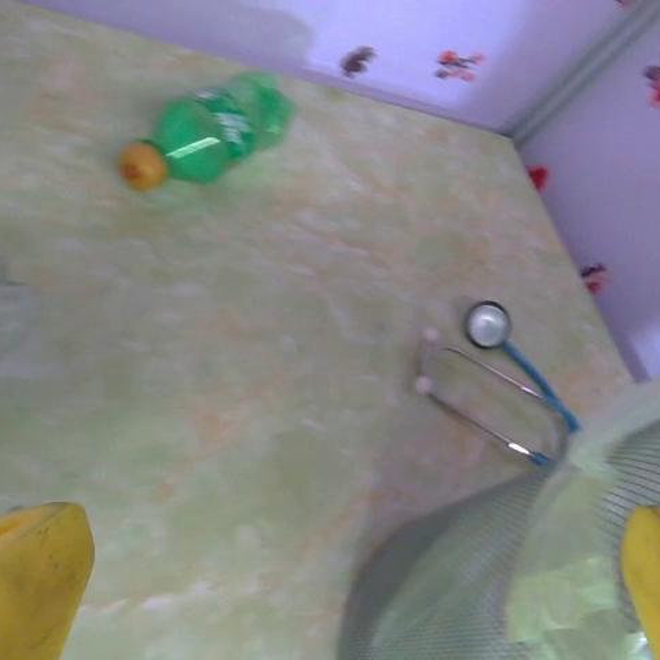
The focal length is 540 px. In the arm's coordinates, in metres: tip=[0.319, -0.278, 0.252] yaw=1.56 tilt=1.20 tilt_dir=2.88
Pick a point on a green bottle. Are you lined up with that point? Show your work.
Green bottle: at (212, 127)
Spot straight below the gripper: (96, 627)
Gap right in the image ≈ -0.018 m (measured parallel to the ground, though from here the point appears right of the landing spot)
Gap up in the image ≈ 0.302 m
Image right, in the arm's axes = (cos(yaw), sin(yaw)) = (cos(1.56), sin(1.56)) = (0.011, 1.000)
Image up, in the arm's axes = (-sin(yaw), cos(yaw)) = (-1.000, 0.011)
Move = gap right * image right + gap up * image up = -0.018 * (0.011, 1.000) + 0.302 * (-1.000, 0.011) = (-0.302, -0.015) m
Goal = tip + move = (0.319, -0.278) + (-0.302, -0.015) = (0.017, -0.293) m
Length of the move = sqrt((-0.302)^2 + (-0.015)^2) = 0.302 m
Lined up (within 0.02 m)? 0.302 >= 0.02, so no
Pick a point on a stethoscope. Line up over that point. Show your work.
Stethoscope: at (498, 374)
Spot straight below the gripper: (96, 627)
Gap right in the image ≈ 0.294 m
Gap up in the image ≈ 0.230 m
Image right, in the arm's axes = (cos(yaw), sin(yaw)) = (cos(1.56), sin(1.56)) = (0.011, 1.000)
Image up, in the arm's axes = (-sin(yaw), cos(yaw)) = (-1.000, 0.011)
Move = gap right * image right + gap up * image up = 0.294 * (0.011, 1.000) + 0.230 * (-1.000, 0.011) = (-0.227, 0.297) m
Goal = tip + move = (0.319, -0.278) + (-0.227, 0.297) = (0.092, 0.019) m
Length of the move = sqrt((-0.227)^2 + 0.297^2) = 0.374 m
Already lined up (within 0.02 m)? 0.374 >= 0.02, so no
